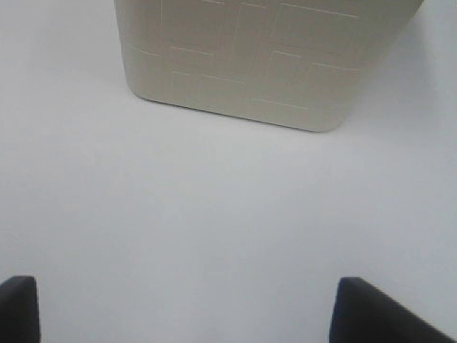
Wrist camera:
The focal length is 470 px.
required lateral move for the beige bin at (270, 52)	Right
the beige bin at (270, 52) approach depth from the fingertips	22 cm
